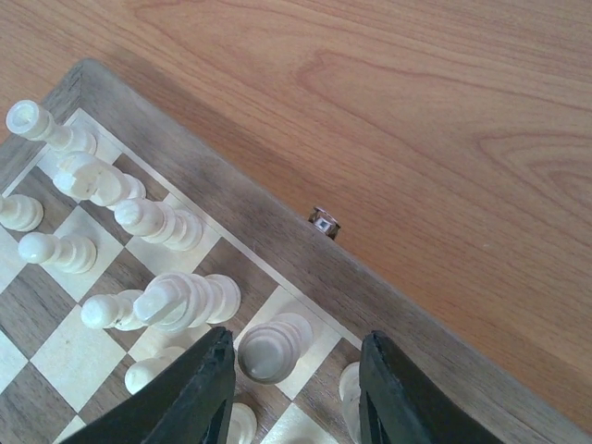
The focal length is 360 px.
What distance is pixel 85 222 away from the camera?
156 mm

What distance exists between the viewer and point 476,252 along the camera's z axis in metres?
0.157

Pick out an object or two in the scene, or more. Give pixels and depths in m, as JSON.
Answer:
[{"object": "board", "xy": [231, 199], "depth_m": 0.150}]

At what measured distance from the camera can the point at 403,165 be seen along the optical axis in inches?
6.63

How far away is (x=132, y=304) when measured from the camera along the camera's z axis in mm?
134

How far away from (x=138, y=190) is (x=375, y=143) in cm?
10.8

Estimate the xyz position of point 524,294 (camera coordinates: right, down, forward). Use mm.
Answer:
(97, 31, 151)

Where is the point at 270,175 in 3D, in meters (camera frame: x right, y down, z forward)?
(-0.012, -0.022, 0.176)

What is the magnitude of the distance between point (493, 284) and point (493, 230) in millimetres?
23

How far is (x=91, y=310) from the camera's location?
119 mm

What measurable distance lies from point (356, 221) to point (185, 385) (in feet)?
0.388

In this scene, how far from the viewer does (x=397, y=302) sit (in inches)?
5.27

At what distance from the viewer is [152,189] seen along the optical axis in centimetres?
15.5

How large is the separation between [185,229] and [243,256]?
2.5cm

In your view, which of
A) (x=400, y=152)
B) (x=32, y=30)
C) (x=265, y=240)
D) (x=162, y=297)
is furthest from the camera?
(x=32, y=30)

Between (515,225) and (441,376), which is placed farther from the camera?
(515,225)

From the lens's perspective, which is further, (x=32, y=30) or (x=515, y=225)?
(x=32, y=30)

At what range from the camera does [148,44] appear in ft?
0.654
